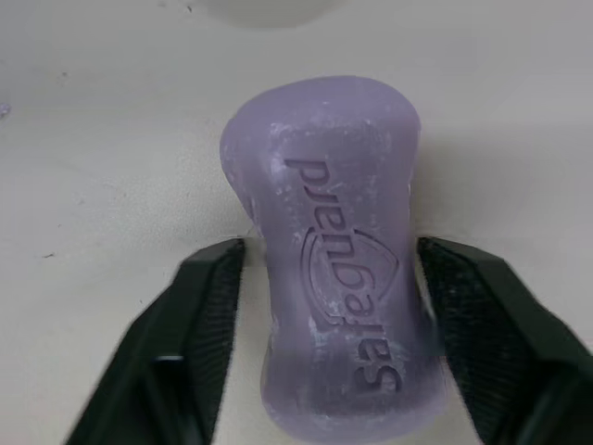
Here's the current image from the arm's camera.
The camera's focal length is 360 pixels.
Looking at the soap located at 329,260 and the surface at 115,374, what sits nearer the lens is the surface at 115,374.
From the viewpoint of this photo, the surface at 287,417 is 8cm away.
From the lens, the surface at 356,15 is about 10cm away.
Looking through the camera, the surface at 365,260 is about 8cm away.
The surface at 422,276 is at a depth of 10cm.
